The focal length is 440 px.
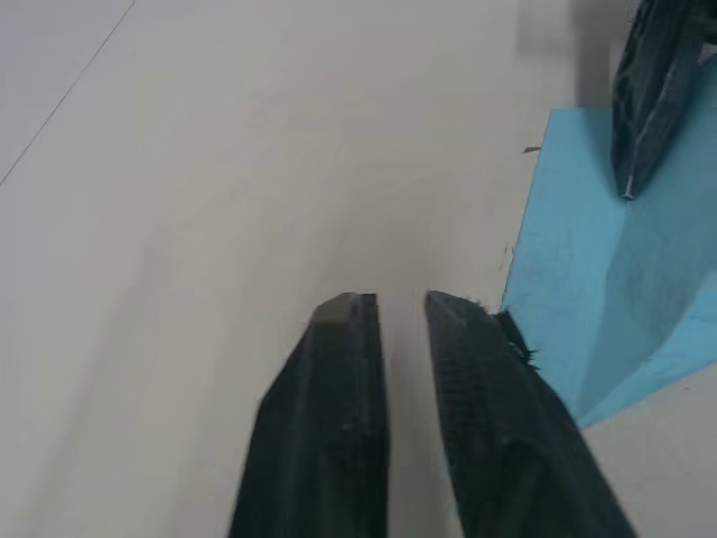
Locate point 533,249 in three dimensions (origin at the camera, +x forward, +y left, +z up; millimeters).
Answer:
(136, -54, 6)

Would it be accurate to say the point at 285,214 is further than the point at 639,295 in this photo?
Yes

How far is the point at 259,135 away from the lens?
7.55 inches

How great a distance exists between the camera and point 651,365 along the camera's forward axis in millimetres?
99

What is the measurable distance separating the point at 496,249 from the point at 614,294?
1.41 inches

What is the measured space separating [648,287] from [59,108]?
11.00 inches

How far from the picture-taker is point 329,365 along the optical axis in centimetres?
6.7

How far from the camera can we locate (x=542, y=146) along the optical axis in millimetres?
158

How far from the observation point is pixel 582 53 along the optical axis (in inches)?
7.01

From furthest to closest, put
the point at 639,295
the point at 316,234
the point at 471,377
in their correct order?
1. the point at 316,234
2. the point at 639,295
3. the point at 471,377

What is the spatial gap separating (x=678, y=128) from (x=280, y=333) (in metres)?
0.135

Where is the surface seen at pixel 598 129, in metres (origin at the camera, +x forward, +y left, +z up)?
(0.156, -0.086, 0.050)

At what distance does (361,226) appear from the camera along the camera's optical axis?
156 mm

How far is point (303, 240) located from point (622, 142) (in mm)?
110

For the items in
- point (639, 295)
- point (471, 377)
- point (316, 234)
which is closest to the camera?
point (471, 377)

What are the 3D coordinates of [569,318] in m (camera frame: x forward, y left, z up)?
(0.119, -0.057, -0.014)

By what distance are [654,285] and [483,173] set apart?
2.73 inches

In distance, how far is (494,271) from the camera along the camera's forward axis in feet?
0.446

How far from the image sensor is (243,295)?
0.154m

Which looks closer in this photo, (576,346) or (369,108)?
(576,346)

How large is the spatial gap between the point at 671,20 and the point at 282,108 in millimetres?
143

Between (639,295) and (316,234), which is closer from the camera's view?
(639,295)

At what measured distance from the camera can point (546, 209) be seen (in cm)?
14.3
